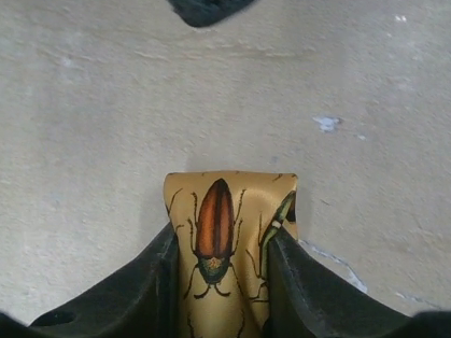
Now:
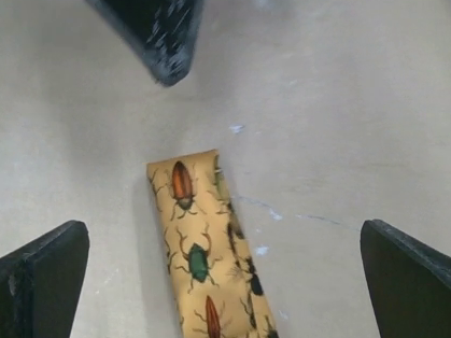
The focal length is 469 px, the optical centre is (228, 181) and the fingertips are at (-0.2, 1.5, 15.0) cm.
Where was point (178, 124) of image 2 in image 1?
[231, 96]
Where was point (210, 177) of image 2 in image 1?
[260, 226]
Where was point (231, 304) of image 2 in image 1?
out of view
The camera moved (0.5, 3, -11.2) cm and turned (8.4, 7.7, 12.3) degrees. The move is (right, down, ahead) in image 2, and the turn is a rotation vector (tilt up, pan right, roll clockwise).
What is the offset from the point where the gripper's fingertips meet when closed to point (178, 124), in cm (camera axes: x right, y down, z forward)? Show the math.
In image 1: (231, 96)
Lens distortion: small
With the camera's turn undone = (231, 96) rotated by (-8.4, -7.7, -12.3) degrees = (158, 173)
Shift in y = 173 - 124 = 49 px
Pixels from centre = 173 - 181 = -8 px
Depth = (focal length * move down - pixels from centre * move ahead) / shift = (469 * 3 - (-8) * (-11.2)) / 49 = (1407 - 89.6) / 49 = 1317.4 / 49 = 26.9 cm
Right of the camera = (x - centre x) * depth / focal length = (178 - 228) * 26.9 / 469 = -2.9 cm
Down from the camera = (y - centre y) * depth / focal length = (124 - 181) * 26.9 / 469 = -3.3 cm
Offset = (right, down, depth) - fingertips = (-2.9, -3.3, 26.9) - (-0.2, 1.5, 15.0) = (-2.7, -4.8, 11.9) cm
Between the fingers? no
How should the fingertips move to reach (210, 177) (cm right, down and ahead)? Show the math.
In image 1: (260, 226)
Lens distortion: small
With the camera's turn undone = (260, 226) rotated by (-8.4, -7.7, -12.3) degrees = (214, 295)
Shift in y = 295 - 177 = 118 px
Pixels from centre = 295 - 181 = 114 px
Depth = (focal length * move down - pixels from centre * move ahead) / shift = (469 * 3 - 114 * (-11.2)) / 118 = (1407 - (-1276.8)) / 118 = 2683.8 / 118 = 22.7 cm
Right of the camera = (x - centre x) * depth / focal length = (210 - 228) * 22.7 / 469 = -0.9 cm
Down from the camera = (y - centre y) * depth / focal length = (177 - 181) * 22.7 / 469 = -0.2 cm
Offset = (right, down, depth) - fingertips = (-0.9, -0.2, 22.7) - (-0.2, 1.5, 15.0) = (-0.7, -1.7, 7.7) cm
Between the fingers? no
